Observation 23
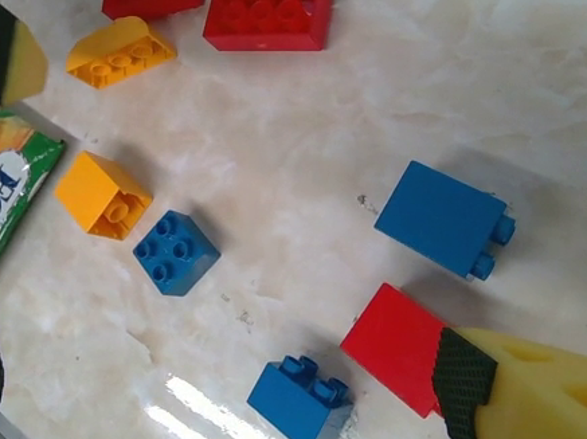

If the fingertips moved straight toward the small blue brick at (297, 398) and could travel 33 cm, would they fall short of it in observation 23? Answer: no
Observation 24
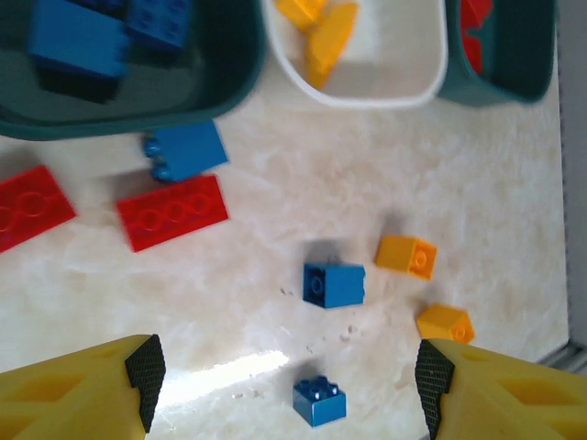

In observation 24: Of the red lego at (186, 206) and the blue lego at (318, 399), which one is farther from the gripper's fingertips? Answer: blue lego
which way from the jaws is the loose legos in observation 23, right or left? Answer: left
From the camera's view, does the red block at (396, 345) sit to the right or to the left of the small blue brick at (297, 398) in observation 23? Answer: right
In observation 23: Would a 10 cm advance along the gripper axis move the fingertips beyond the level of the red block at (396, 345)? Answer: yes
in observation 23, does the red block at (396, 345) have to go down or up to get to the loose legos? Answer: up
